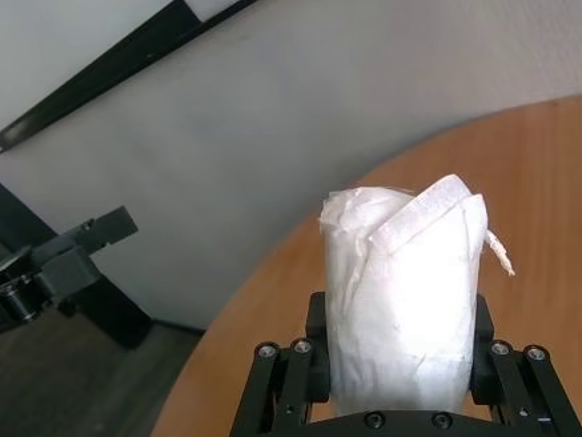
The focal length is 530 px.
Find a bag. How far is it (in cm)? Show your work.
Pixel: (402, 292)
Edge pixels: (325, 300), (476, 291)
Size in pixels = sqrt((476 - 325)^2 + (300 - 291)^2) = 151 px
Actual size: about 4.0 cm
Depth = focal length * actual size / size in pixels = 530 * 4.0 / 151 = 14.0 cm
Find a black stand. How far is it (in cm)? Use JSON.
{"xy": [29, 277], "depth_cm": 28.6}
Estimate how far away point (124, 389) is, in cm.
224.6
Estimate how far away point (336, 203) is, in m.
0.145
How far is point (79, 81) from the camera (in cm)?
105.5
